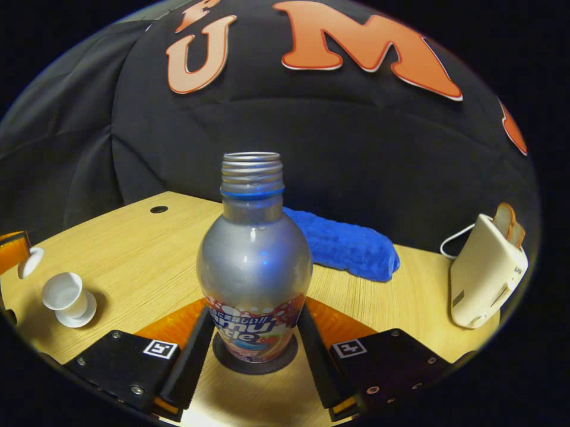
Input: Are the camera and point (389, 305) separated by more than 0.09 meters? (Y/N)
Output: Y
